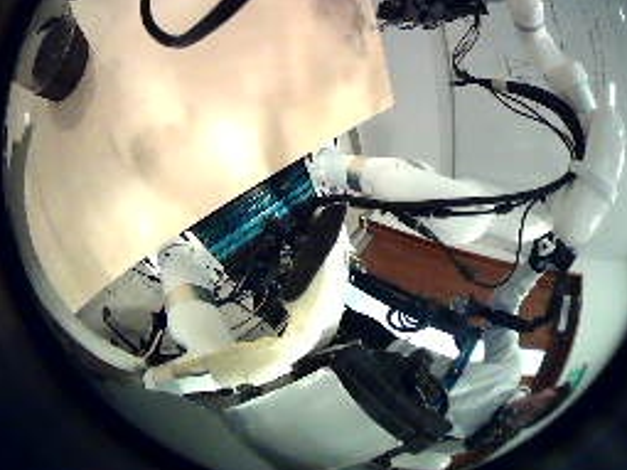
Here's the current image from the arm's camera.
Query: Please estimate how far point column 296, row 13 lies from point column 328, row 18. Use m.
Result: 0.11
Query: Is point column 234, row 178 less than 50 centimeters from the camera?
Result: yes
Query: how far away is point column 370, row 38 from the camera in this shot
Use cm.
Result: 35
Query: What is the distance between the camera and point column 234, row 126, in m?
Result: 0.30
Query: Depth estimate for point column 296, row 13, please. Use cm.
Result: 22
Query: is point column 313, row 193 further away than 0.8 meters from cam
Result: no
